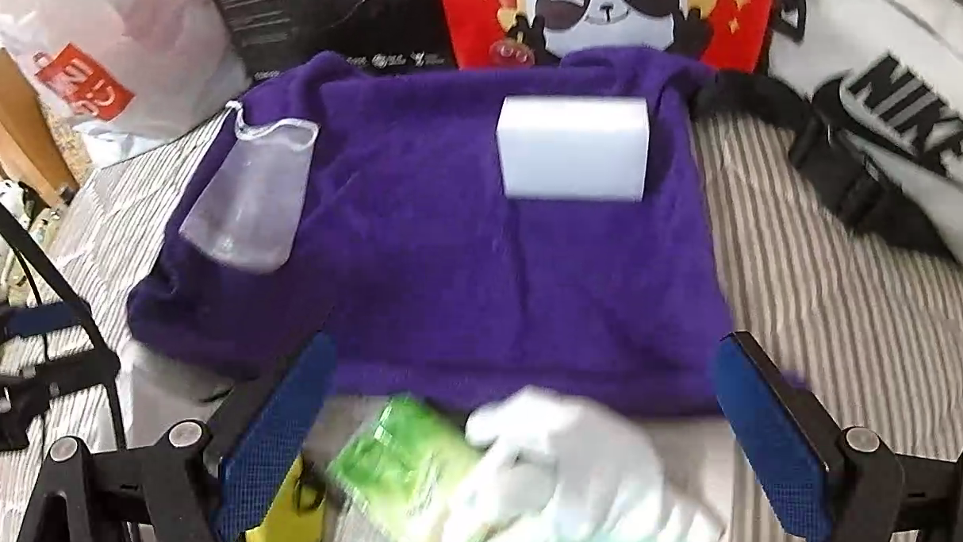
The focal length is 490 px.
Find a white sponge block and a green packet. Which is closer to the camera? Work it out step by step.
White sponge block: pixel (574, 147), depth ≈ 25.8 cm
Green packet: pixel (412, 477), depth ≈ 17.6 cm
Comparison: 17.6 < 25.8
Answer: green packet
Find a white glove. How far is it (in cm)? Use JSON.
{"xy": [570, 477], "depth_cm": 14.5}
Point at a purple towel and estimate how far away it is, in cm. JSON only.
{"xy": [499, 247], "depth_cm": 26.7}
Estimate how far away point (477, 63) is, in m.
0.355
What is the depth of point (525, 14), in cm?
31.2
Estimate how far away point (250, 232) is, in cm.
28.2
